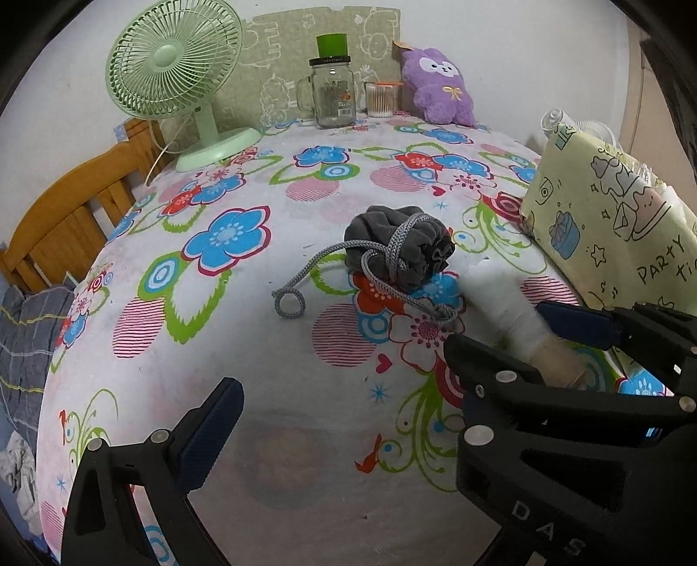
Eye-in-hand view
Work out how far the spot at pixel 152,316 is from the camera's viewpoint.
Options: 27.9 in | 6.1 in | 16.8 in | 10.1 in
6.1 in
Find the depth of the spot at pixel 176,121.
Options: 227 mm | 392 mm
392 mm
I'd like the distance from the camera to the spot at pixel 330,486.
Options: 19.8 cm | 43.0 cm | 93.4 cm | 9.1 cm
9.1 cm
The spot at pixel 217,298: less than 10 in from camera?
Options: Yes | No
Yes
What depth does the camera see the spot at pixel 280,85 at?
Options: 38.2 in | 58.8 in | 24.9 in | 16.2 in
16.2 in
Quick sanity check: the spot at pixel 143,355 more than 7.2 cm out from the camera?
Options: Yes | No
Yes
